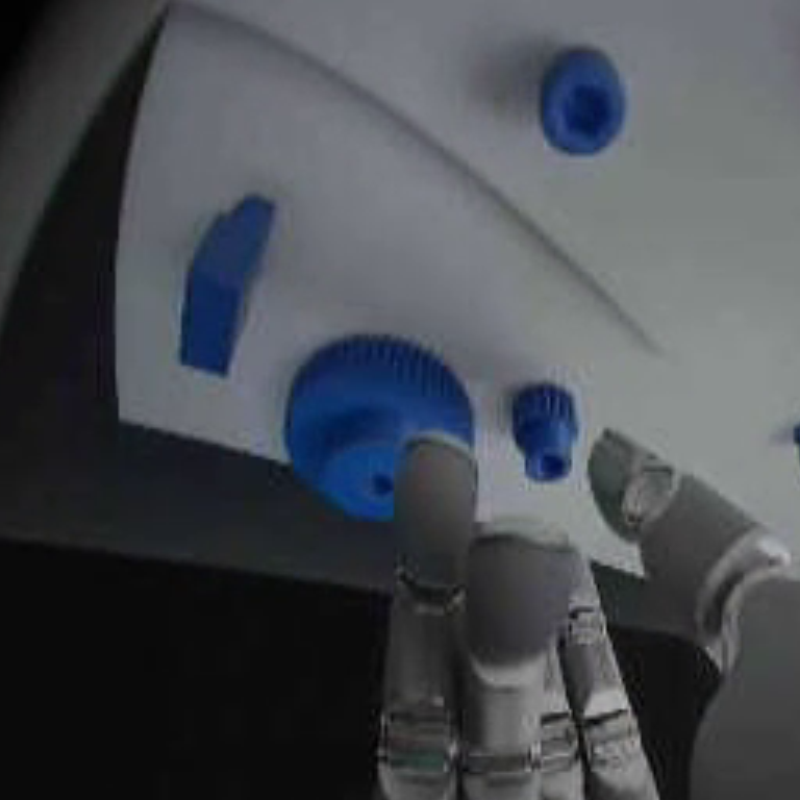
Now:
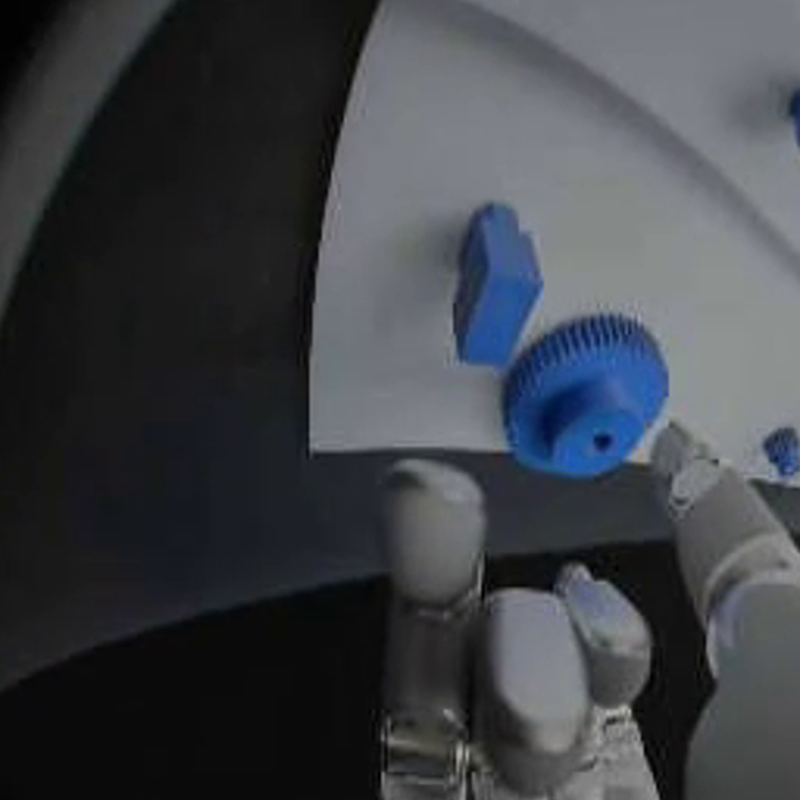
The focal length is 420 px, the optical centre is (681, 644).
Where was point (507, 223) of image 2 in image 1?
[256, 217]
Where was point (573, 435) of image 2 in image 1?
[348, 469]
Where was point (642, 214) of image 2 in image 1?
[419, 221]
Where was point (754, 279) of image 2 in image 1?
[579, 328]
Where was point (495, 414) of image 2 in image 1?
[289, 427]
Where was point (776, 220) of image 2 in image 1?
[598, 253]
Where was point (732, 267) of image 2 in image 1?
[547, 307]
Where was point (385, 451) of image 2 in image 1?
[189, 438]
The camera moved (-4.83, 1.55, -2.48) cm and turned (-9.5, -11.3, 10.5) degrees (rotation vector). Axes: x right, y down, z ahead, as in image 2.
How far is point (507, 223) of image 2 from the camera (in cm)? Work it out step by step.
Same point in image 1: (256, 217)
Lens distortion: too large to triangulate
Depth ~ 7.0 cm
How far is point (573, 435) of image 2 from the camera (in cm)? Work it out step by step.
Same point in image 1: (348, 469)
Lens distortion: too large to triangulate
Depth ~ 12.7 cm
